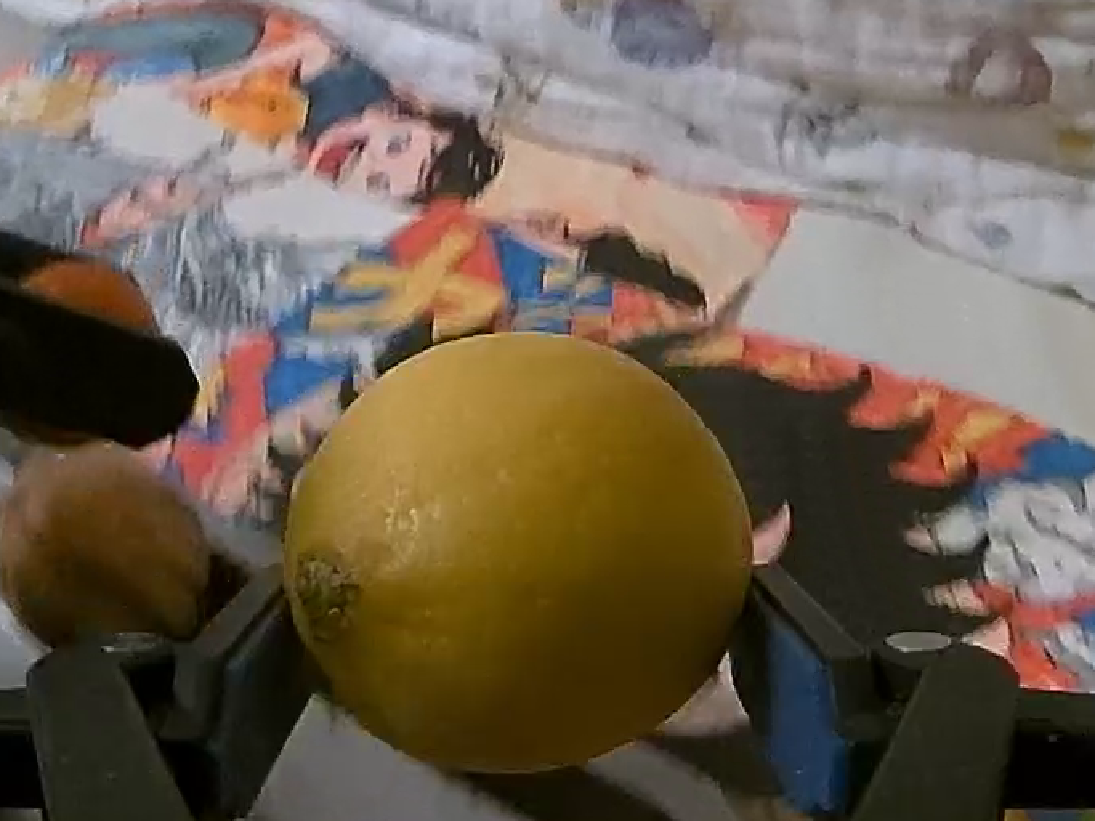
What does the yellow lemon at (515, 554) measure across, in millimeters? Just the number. 49
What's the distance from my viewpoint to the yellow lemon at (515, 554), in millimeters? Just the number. 116
